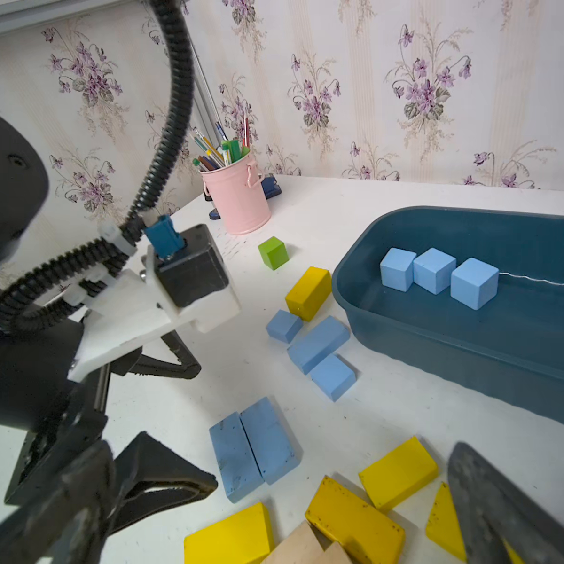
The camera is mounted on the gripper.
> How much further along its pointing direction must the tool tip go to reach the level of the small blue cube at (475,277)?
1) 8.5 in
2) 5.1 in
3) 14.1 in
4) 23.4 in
1)
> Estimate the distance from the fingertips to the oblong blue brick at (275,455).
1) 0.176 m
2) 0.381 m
1)
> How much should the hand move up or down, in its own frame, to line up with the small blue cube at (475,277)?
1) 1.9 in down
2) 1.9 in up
1)
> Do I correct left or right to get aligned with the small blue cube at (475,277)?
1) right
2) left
1)
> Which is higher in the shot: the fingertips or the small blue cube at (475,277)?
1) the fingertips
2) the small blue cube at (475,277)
2)
